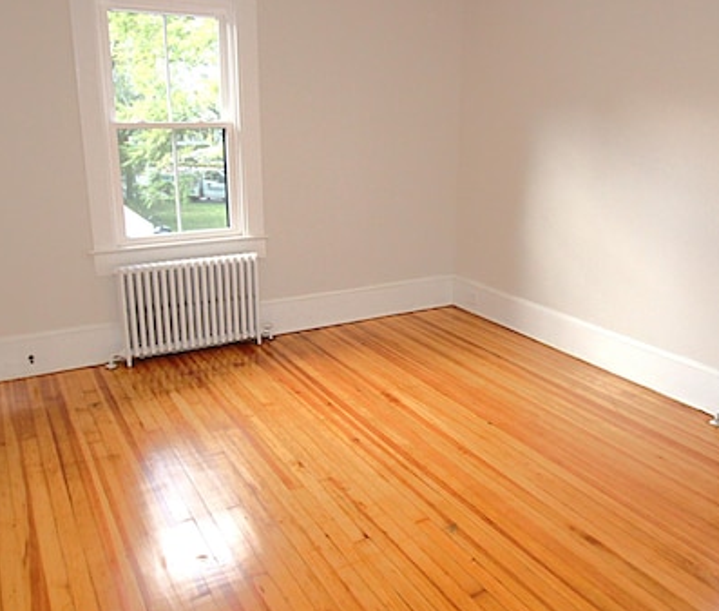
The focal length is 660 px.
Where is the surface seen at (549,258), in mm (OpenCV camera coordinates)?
(1327, -331, 4593)

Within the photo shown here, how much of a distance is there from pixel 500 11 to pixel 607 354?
2.51 m

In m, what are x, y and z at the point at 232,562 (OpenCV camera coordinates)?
(-0.46, 0.94, 2.46)

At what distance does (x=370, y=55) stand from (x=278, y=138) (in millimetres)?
935

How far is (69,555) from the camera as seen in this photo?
250cm

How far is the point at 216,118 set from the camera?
430 cm

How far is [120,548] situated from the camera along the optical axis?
2537mm

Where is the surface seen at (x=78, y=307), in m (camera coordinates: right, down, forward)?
(-1.74, 0.01, 4.14)

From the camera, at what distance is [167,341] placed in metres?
4.32

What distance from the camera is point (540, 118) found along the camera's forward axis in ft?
14.6

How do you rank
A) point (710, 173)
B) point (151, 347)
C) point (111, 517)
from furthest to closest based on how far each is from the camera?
1. point (151, 347)
2. point (710, 173)
3. point (111, 517)

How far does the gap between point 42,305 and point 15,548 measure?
186cm

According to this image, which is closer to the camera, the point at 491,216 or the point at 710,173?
the point at 710,173

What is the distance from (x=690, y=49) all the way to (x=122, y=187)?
3340 millimetres

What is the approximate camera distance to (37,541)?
8.47 feet

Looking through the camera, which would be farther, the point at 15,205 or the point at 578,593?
the point at 15,205

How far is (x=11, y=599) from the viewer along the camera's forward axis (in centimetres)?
228

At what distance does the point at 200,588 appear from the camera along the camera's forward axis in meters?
2.33

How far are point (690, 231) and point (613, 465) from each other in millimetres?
1404

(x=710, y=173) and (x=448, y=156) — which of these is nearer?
(x=710, y=173)

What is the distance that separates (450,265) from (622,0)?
95.4 inches

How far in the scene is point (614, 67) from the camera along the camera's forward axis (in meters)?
3.86

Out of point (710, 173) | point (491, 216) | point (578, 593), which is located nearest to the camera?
point (578, 593)
